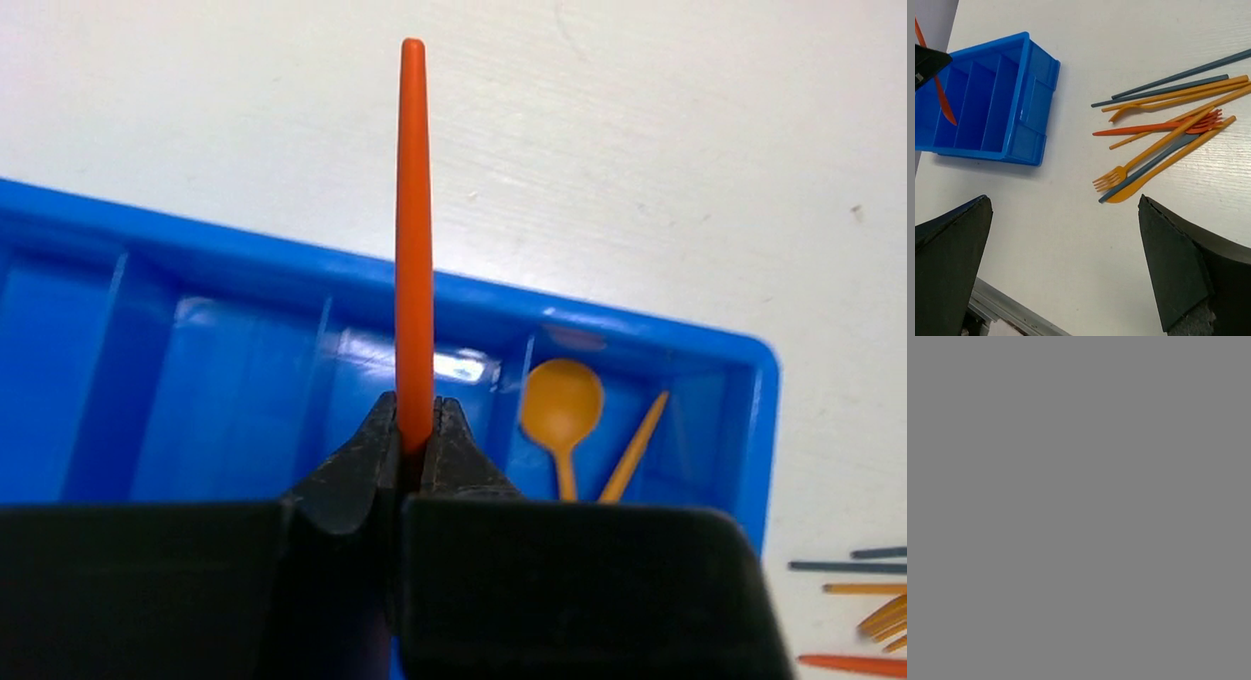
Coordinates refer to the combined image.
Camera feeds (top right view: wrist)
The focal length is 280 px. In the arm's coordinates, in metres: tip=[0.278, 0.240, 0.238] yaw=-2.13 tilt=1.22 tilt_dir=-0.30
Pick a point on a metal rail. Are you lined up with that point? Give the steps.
Metal rail: pixel (999, 308)
Where the gripper would land, going straight down: (1177, 224)
Offset right in the picture ≈ -0.309 m
Offset up in the picture ≈ -0.134 m
Picture right, in the arm's axes = (cos(yaw), sin(yaw)) = (cos(-2.13), sin(-2.13)) = (-0.531, -0.848)
Picture up, in the arm's axes = (-sin(yaw), cos(yaw)) = (0.848, -0.531)
Move = offset right × picture right + offset up × picture up = -0.309 × (-0.531, -0.848) + (-0.134) × (0.848, -0.531) = (0.050, 0.333) m
New position = tip + move = (0.278, 0.240) + (0.050, 0.333) = (0.328, 0.573) m
Distance to move = √(0.050² + 0.333²) = 0.337 m
Lined up (within 0.02 m)? 0.337 ≥ 0.02, so no
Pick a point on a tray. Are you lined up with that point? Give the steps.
Tray: pixel (1027, 133)
Where the gripper would land, going straight down: (1177, 224)
Offset right in the picture ≈ -0.201 m
Offset up in the picture ≈ 0.142 m
Picture right, in the arm's axes = (cos(yaw), sin(yaw)) = (cos(-2.13), sin(-2.13)) = (-0.531, -0.848)
Picture up, in the arm's axes = (-sin(yaw), cos(yaw)) = (0.848, -0.531)
Move = offset right × picture right + offset up × picture up = -0.201 × (-0.531, -0.848) + 0.142 × (0.848, -0.531) = (0.227, 0.095) m
New position = tip + move = (0.278, 0.240) + (0.227, 0.095) = (0.505, 0.335) m
Distance to move = √(0.227² + 0.095²) = 0.246 m
Lined up (within 0.02 m)? 0.246 ≥ 0.02, so no
